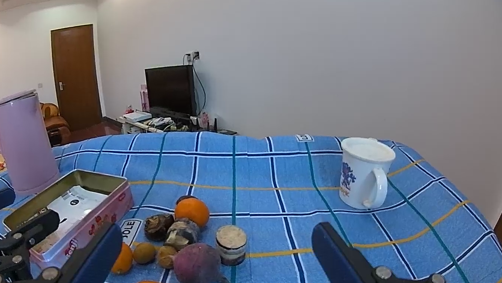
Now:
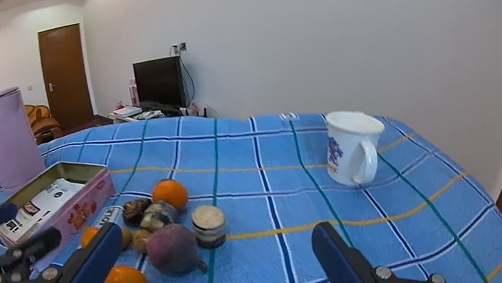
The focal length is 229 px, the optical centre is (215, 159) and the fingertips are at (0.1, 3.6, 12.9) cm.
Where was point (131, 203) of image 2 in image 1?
[153, 218]
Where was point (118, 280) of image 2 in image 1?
out of view
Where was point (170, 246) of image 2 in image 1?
[198, 265]
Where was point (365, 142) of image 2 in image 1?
[376, 170]
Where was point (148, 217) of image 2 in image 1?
[173, 234]
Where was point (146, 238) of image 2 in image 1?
[173, 255]
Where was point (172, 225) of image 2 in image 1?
[199, 244]
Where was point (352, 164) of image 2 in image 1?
[364, 189]
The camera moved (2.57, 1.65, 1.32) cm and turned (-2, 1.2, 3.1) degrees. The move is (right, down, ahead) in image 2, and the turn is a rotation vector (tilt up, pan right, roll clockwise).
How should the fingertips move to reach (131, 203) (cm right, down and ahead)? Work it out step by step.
Match in image 1: (153, 218)
Lens distortion: too large to triangulate
Estimated depth ≈ 28.2 cm
Right of the camera ≈ -11.1 cm
Down from the camera ≈ 5.8 cm
Offset = (right, down, depth) − fingertips = (-11.1, 5.8, 28.2) − (0.1, 3.6, 12.9) = (-11.2, 2.2, 15.3) cm
Would closing now pinch that exact spot? no
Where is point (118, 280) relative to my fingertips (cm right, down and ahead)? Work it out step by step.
Match in image 1: out of view, so can't triangulate
Estimated depth ≈ 17.2 cm
Right of the camera ≈ -8.8 cm
Down from the camera ≈ 10.9 cm
Offset = (right, down, depth) − fingertips = (-8.8, 10.9, 17.2) − (0.1, 3.6, 12.9) = (-8.9, 7.3, 4.3) cm
Would closing now pinch that exact spot? no
